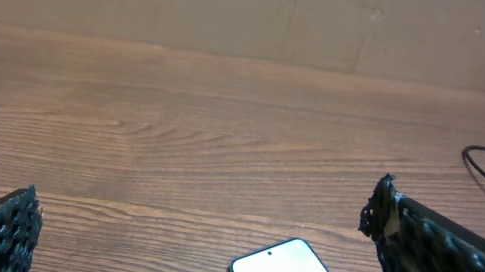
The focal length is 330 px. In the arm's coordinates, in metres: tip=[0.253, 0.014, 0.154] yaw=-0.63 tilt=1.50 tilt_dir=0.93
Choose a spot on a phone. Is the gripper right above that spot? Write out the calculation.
Phone: at (290, 256)
Going straight down, the gripper lands: below the picture
Offset right in the picture ≈ 0.103 m
Offset up in the picture ≈ 0.094 m
Picture right, in the arm's axes = (cos(yaw), sin(yaw)) = (cos(-0.63), sin(-0.63)) = (0.808, -0.589)
Picture up, in the arm's axes = (-sin(yaw), cos(yaw)) = (0.589, 0.808)
Move = offset right × picture right + offset up × picture up = 0.103 × (0.808, -0.589) + 0.094 × (0.589, 0.808) = (0.139, 0.015) m
Goal = tip + move = (0.253, 0.014) + (0.139, 0.015) = (0.392, 0.029) m
Length of the move = √(0.139² + 0.015²) = 0.140 m
Lined up (within 0.02 m)? 0.140 ≥ 0.02, so no
